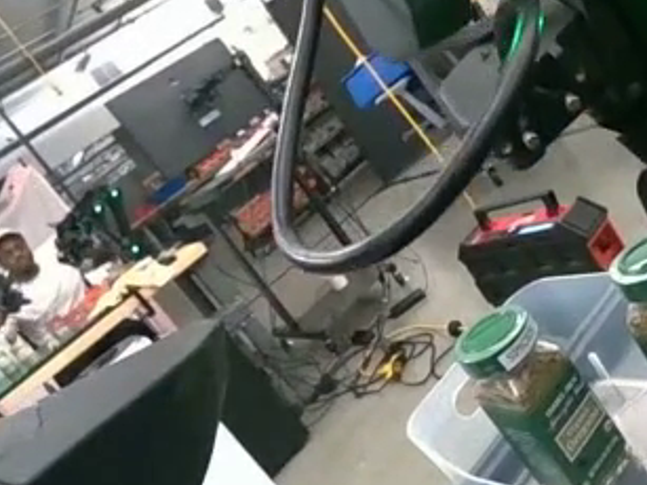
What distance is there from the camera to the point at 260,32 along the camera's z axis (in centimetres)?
523.5

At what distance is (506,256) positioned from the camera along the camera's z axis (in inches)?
82.79

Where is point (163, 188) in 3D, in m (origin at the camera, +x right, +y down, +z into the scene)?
(-0.758, -0.260, 3.370)

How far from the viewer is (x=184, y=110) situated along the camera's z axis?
3286 mm

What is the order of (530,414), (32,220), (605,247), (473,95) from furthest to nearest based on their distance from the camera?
(32,220) > (605,247) > (530,414) > (473,95)

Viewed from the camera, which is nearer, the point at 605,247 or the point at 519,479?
the point at 519,479

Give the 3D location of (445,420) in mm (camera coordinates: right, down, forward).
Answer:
(73, 105, 398)

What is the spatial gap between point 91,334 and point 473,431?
2.38 m

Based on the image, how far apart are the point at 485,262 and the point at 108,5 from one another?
3.72 m

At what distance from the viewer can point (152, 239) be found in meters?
3.34

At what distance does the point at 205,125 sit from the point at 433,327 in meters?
1.44

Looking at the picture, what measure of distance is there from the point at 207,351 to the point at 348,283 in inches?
144.38

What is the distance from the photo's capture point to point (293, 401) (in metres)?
3.06

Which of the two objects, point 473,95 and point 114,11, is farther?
point 114,11

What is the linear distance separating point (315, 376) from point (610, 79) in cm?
306.7

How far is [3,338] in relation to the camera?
2862mm

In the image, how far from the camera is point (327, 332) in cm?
345.9

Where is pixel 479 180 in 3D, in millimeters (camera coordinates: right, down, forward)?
(949, -376, 4059)

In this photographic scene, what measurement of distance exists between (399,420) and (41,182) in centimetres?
266.6

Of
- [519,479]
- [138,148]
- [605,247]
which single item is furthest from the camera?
[138,148]

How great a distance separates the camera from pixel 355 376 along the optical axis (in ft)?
9.93

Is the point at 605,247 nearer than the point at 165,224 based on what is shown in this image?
Yes

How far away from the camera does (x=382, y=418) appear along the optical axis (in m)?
2.53
